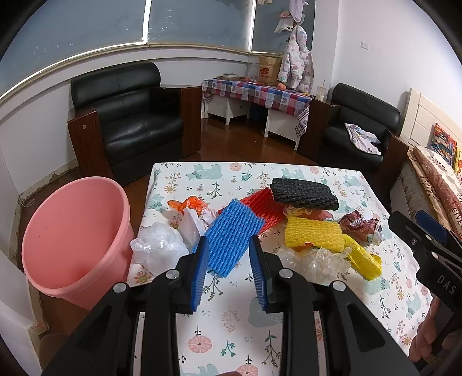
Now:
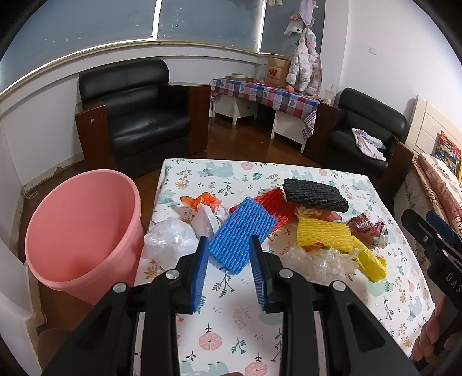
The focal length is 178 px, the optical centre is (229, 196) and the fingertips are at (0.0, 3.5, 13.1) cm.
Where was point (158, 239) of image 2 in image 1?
[144, 245]
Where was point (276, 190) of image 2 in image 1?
[265, 190]
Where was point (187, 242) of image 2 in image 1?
[172, 247]
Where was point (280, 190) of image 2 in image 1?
[269, 190]
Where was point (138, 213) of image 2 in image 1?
[127, 218]
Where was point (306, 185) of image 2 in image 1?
[294, 184]
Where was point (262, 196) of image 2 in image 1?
[251, 197]
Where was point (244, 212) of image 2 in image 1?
[230, 214]
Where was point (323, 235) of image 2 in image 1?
[312, 235]
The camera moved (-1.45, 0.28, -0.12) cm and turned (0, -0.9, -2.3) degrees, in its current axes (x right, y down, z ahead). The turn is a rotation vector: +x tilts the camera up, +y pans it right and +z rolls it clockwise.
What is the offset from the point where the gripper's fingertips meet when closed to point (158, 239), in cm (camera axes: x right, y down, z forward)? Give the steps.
In image 1: (144, 245)
Lens distortion: too large to triangulate
Depth by eye: about 15.8 cm
Right of the camera: about -6.9 cm
Down from the camera: about 4.1 cm
Offset = (right, down, depth) - fingertips = (-6.9, 4.1, 15.8) - (0.0, 3.5, 13.1) = (-6.9, 0.6, 2.7) cm
Between the fingers? no
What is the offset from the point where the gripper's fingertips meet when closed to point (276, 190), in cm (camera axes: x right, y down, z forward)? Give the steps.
In image 1: (265, 190)
Lens distortion: small
Without the rotation = (265, 190) rotated by (0, 0.9, 2.3) degrees = (268, 191)
Disparity in x = 268 - 276 = -8 px, too small to triangulate
Depth by eye: about 28.5 cm
Right of the camera = (x - centre x) * depth / focal length = (276 - 229) * 28.5 / 178 = 7.5 cm
Down from the camera = (y - centre y) * depth / focal length = (190 - 196) * 28.5 / 178 = -1.0 cm
Offset = (right, down, depth) - fingertips = (7.5, -1.0, 28.5) - (0.0, 3.5, 13.1) = (7.5, -4.5, 15.4) cm
Between the fingers? no
